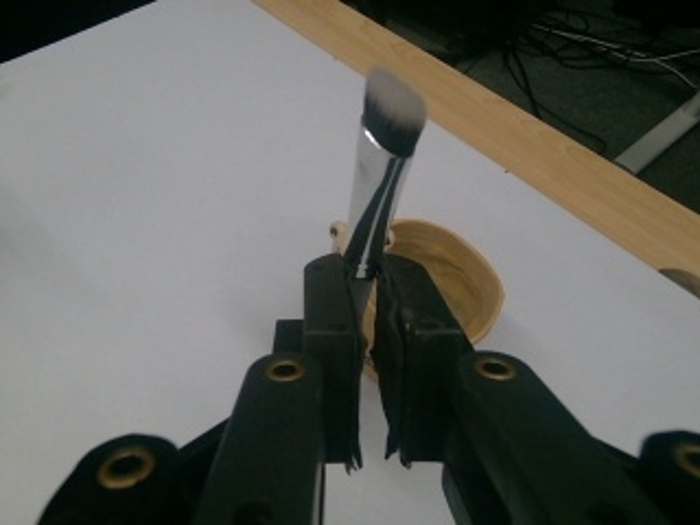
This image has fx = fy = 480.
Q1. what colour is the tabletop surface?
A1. white or pale grey

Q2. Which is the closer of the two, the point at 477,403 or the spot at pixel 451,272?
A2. Closer: the point at 477,403

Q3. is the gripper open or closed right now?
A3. it's mostly closed, with the jaws pinched around something.

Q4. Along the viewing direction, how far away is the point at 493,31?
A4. I'd say 167.8 centimeters.

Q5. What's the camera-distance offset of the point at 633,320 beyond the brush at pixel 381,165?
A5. The gap is 23.9 centimeters.

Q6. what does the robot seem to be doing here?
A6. holding a brush over a small container

